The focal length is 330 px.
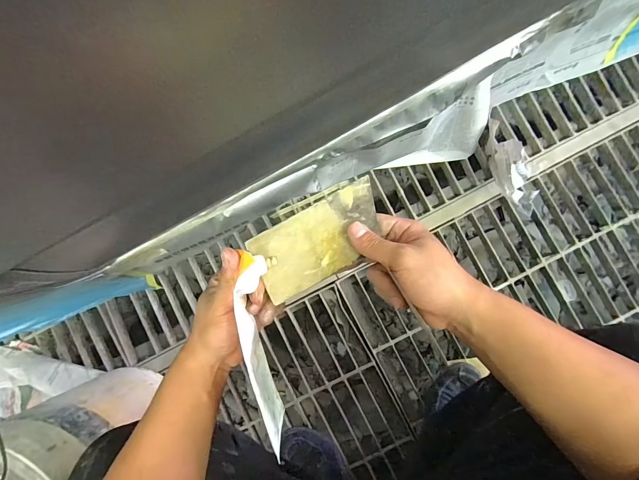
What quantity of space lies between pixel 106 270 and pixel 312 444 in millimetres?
511

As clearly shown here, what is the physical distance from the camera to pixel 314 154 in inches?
18.48

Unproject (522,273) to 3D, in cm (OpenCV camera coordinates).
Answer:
(44.3, 7.3, 71.1)

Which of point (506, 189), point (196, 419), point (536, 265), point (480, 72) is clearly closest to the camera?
point (196, 419)

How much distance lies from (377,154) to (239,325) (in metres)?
0.369

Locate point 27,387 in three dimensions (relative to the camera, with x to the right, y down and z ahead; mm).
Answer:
(-664, 335, 740)

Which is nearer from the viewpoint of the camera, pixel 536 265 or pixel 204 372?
pixel 204 372

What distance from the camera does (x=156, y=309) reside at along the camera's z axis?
2.459 ft

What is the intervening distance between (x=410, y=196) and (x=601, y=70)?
49.4 cm

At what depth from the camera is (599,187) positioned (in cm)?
72.1

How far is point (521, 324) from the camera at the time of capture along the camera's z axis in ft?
0.892

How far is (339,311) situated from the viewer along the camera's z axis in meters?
0.727

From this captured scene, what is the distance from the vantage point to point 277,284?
330 millimetres

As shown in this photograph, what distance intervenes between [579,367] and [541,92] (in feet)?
2.268

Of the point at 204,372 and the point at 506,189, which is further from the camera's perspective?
the point at 506,189

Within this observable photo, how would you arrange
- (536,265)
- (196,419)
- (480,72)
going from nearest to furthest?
(196,419), (480,72), (536,265)

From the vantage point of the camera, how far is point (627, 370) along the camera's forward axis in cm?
25.4

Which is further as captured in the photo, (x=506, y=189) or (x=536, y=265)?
(x=536, y=265)

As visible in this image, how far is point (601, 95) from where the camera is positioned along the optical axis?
716 mm

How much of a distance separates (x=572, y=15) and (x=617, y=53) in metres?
0.371

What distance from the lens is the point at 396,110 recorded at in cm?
45.9

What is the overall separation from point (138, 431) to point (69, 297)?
1.086ft

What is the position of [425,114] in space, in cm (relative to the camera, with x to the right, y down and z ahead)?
(15.5, -18.4, 47.7)
